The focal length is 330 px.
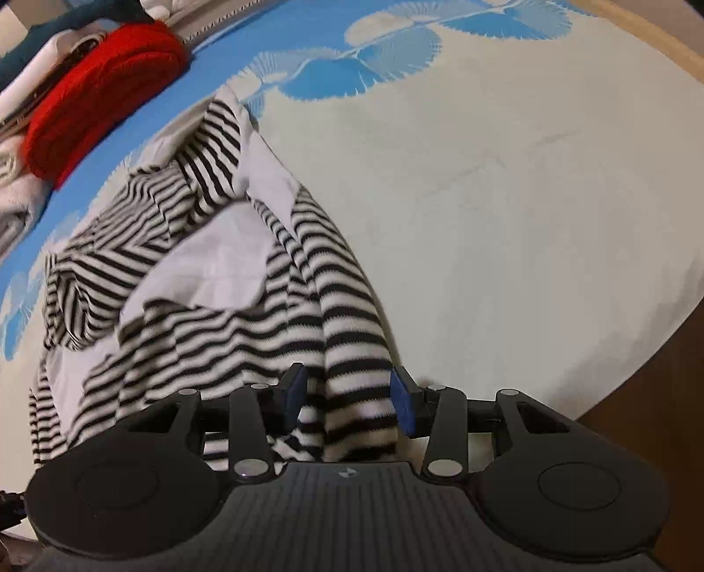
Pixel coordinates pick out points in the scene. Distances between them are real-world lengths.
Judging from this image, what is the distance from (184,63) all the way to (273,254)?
849 millimetres

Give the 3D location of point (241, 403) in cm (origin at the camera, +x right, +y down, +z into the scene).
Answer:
(-3.0, 2.9, 8.5)

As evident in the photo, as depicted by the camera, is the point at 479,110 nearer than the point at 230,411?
No

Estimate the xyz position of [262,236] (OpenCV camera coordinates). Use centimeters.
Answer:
(-7.2, -5.1, 25.9)

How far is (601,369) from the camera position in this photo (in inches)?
5.90

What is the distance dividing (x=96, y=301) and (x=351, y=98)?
34.9cm

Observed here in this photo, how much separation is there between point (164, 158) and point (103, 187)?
343mm

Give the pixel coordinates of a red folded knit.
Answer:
[101,88]

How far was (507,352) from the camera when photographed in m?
0.174

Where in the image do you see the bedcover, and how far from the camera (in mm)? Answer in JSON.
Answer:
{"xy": [505, 198], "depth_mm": 209}

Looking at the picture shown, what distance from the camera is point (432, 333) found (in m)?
0.193

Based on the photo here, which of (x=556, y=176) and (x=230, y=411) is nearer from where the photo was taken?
(x=230, y=411)

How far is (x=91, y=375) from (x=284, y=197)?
0.259m

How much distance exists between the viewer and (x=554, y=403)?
0.503 feet

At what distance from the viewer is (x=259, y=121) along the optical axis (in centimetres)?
37.0

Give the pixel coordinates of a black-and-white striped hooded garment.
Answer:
[220,325]

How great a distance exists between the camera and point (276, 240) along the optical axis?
9.94 inches

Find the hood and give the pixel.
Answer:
[70,291]

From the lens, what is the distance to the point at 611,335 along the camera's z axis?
154mm

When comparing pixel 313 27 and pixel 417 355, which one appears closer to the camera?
pixel 417 355

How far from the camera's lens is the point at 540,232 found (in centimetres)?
19.1
